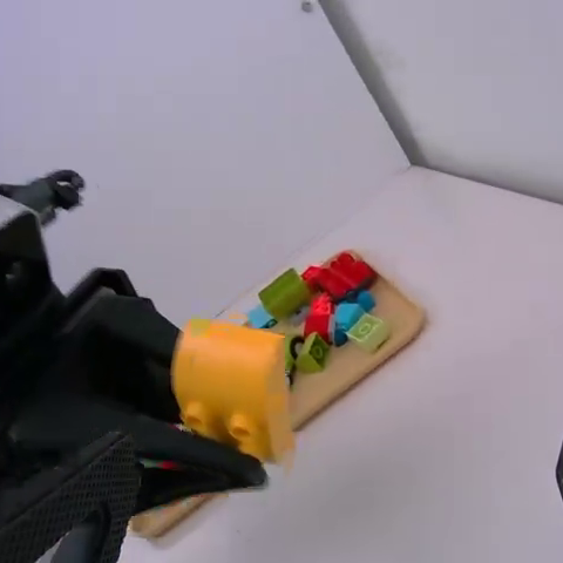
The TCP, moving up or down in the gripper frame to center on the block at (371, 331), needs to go 17.8cm down.
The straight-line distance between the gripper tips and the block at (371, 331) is 38.5cm.
